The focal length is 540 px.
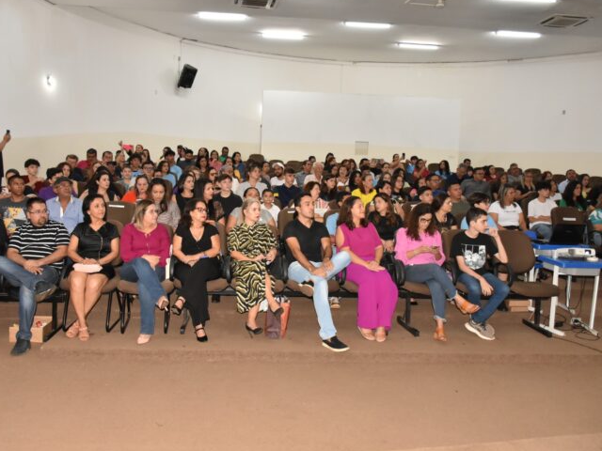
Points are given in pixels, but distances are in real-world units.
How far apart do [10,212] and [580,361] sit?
4.97 meters

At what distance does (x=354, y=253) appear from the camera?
460 centimetres

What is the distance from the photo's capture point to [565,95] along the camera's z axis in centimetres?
1232

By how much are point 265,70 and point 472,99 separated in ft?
17.0

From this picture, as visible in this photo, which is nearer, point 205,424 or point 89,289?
point 205,424

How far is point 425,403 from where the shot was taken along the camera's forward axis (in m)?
3.41

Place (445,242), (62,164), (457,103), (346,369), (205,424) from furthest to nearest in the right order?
(457,103), (62,164), (445,242), (346,369), (205,424)

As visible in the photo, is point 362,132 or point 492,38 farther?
point 362,132

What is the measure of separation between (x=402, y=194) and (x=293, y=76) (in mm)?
6783

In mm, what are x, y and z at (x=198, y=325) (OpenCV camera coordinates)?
(-780, 765, 4104)

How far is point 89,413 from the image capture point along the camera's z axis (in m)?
3.00

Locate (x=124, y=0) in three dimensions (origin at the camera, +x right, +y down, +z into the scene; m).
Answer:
(-2.55, -3.26, 7.76)

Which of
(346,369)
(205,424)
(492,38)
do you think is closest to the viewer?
(205,424)

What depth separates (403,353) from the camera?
409cm

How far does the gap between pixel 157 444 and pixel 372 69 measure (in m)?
12.5

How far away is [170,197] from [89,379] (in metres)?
2.32

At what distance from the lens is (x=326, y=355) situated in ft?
13.2

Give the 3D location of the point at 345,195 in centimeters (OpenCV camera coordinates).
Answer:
(54, -36, 662)

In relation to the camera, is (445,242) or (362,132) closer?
(445,242)

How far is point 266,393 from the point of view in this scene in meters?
3.42

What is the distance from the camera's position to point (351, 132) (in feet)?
43.8

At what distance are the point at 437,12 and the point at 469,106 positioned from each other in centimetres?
606

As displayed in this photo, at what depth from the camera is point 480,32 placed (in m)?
10.2
